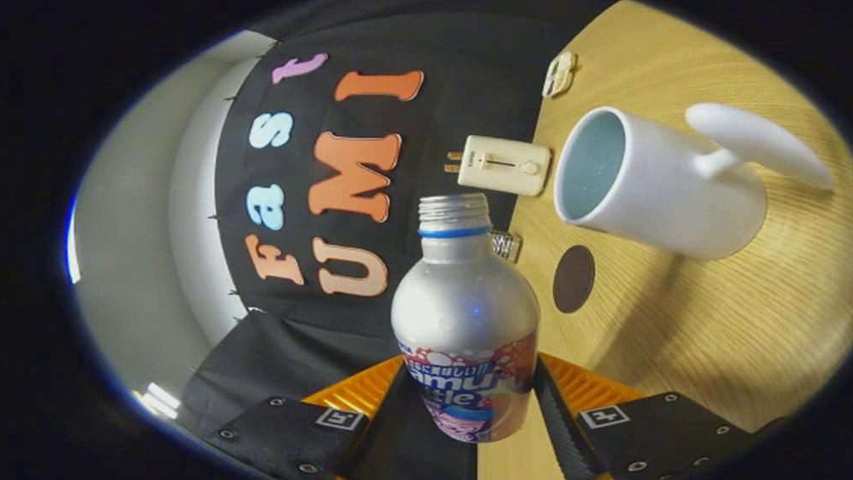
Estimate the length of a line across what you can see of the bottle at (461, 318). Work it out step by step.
Physical size ≈ 5.9 cm
Edges: (391, 318), (539, 318)
Apparent size = 539 - 391 = 148 px
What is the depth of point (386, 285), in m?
1.065
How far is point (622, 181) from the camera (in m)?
0.083
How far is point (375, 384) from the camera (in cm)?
10.4
